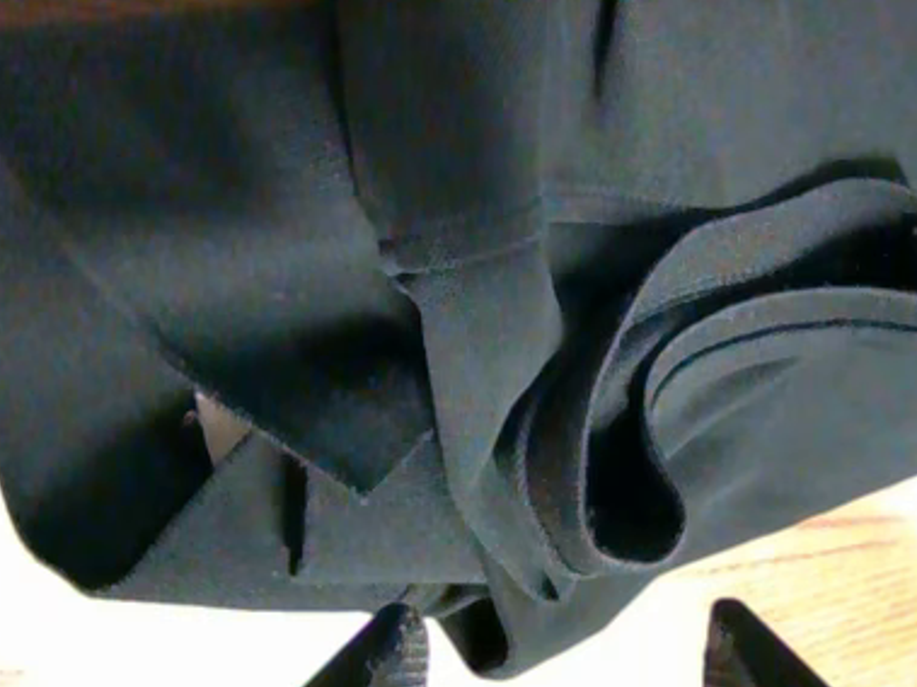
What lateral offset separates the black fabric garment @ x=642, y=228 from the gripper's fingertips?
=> 0.023 metres right
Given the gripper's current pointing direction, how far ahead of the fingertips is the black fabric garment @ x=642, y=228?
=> 0.112 metres
